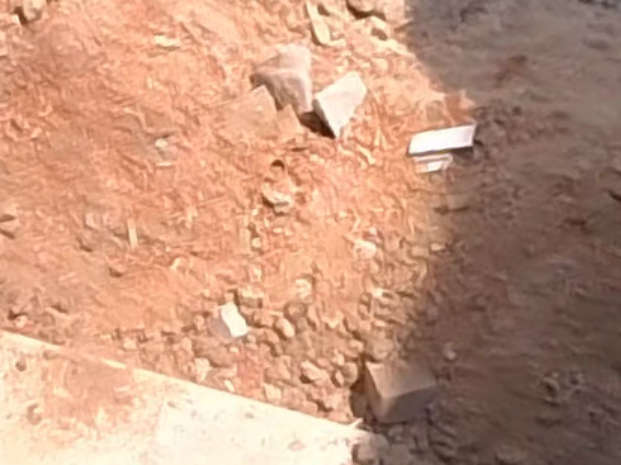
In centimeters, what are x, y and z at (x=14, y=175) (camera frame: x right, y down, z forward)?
(-38.8, -7.4, 118.6)

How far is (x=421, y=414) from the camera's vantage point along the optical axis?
3.921 ft

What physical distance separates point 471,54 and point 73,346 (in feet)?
2.530

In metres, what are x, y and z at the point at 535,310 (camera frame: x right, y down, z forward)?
(0.269, 0.099, 1.162)

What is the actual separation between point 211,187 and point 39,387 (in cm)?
34.8

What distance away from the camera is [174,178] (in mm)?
1208

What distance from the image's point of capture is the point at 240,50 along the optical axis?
4.185 ft

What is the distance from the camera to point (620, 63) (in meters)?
1.378

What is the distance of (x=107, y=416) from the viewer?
1171 millimetres

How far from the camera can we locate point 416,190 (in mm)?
1279

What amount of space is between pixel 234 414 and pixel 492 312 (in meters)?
0.351

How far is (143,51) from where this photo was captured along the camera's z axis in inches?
47.11

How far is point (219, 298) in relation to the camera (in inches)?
49.06

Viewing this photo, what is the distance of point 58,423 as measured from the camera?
115.8cm

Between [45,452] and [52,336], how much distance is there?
6.12 inches

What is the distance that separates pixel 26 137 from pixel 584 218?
70.0 centimetres

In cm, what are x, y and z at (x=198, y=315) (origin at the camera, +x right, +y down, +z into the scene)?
(-15.4, 11.3, 123.6)

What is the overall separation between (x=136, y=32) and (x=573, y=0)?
2.697 ft
